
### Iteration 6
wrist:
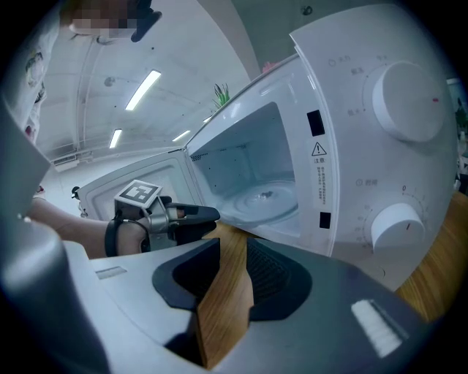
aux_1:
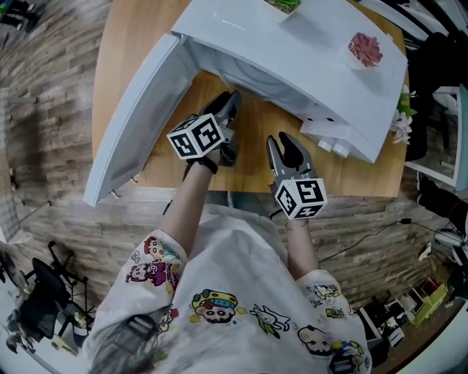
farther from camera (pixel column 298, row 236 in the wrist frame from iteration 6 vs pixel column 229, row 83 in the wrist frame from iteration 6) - Pixel column 229, row 83 in the wrist frame from iteration 6
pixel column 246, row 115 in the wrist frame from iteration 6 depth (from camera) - 0.13 meters

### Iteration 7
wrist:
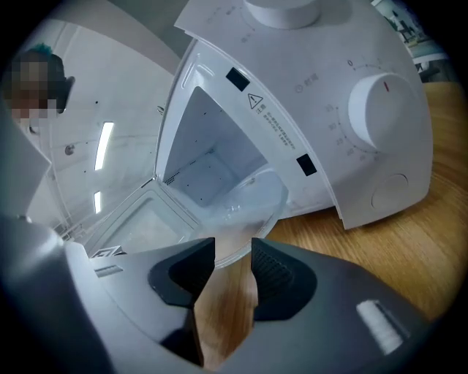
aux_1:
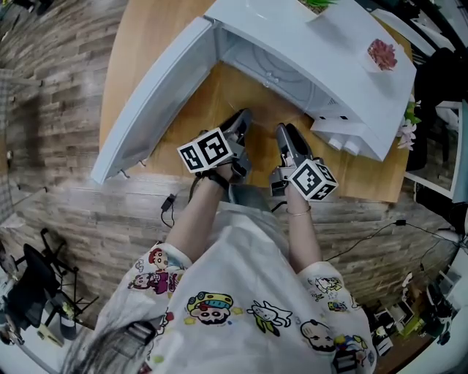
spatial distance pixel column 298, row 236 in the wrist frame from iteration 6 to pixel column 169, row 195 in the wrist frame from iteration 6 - 0.33 meters
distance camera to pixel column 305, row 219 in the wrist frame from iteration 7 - 0.14 meters
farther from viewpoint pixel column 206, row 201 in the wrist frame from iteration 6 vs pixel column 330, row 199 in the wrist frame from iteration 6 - Pixel column 206, row 201 in the wrist frame from iteration 6
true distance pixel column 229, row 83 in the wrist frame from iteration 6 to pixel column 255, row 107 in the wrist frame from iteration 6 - 3.73 meters
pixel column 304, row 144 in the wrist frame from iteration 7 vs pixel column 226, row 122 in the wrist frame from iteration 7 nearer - Pixel column 304, row 144 in the wrist frame from iteration 7
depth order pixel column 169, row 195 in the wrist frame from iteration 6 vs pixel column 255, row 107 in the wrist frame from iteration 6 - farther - Pixel column 169, row 195 in the wrist frame from iteration 6
